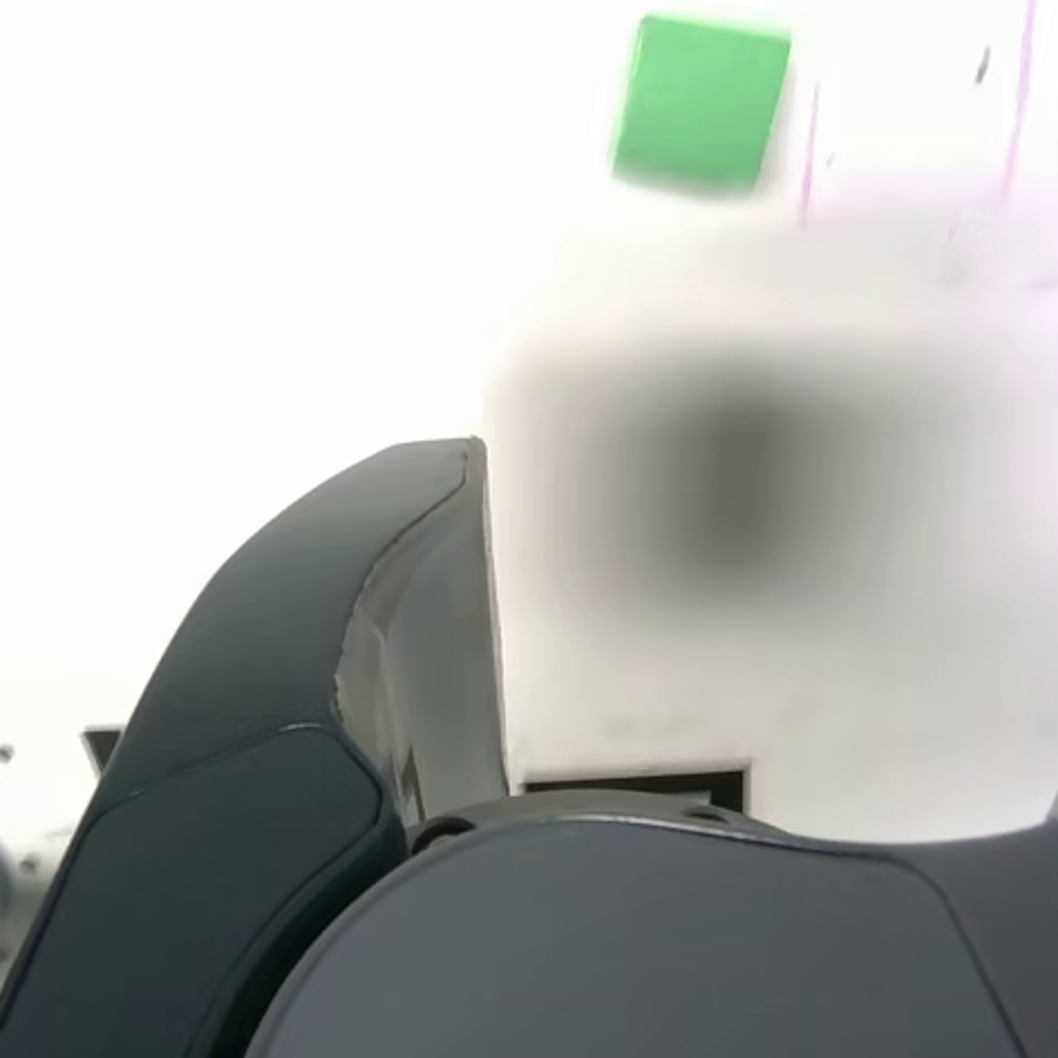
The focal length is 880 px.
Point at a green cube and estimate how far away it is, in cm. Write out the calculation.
Position in the image: (703, 86)
Edges: (630, 91), (772, 119)
Span in the image = √((772 - 630)² + (119 - 91)²) = 145 px
True span ≈ 3.9 cm
Depth = focal length × true span / span in the image = 880 × 3.9 / 145 = 23.7 cm
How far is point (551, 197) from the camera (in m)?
0.28
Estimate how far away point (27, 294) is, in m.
0.31
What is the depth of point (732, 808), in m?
0.38
